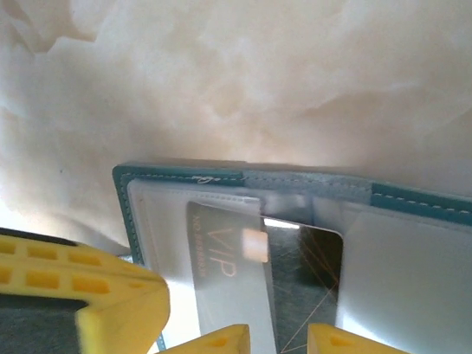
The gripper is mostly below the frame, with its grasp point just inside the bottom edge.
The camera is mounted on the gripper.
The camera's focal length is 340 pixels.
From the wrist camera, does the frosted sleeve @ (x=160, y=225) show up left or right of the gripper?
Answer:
left
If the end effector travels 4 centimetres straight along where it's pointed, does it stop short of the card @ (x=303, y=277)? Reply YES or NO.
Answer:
NO
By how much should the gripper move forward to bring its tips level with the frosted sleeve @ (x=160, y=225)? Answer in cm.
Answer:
4.6
